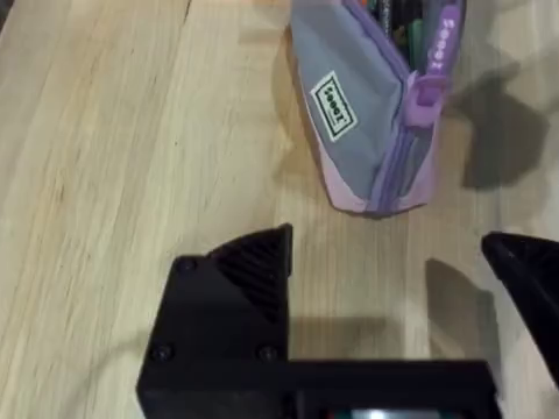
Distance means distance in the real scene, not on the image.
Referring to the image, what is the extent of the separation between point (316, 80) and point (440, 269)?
0.148 meters

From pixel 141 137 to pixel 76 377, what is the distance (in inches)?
6.39

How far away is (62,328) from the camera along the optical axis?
267 mm

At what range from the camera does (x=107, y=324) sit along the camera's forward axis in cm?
26.8

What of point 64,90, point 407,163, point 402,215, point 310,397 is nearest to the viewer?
point 310,397

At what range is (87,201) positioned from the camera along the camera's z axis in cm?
29.3

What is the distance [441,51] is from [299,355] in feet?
0.618

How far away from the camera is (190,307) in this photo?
0.129 meters

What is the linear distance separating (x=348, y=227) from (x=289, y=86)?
11.8cm

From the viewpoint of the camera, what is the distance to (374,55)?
0.228 metres

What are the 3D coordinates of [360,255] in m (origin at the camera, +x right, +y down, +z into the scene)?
(0.054, 0.031, 0.282)

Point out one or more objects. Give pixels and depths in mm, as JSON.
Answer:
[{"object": "small white label", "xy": [331, 104], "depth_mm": 259}]

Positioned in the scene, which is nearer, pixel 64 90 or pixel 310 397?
pixel 310 397

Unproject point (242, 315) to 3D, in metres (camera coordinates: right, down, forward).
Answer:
(-0.011, 0.031, 0.125)

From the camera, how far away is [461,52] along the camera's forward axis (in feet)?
1.090

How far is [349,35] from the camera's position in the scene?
23.4 centimetres

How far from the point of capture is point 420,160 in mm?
253

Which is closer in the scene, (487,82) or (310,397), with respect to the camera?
(310,397)
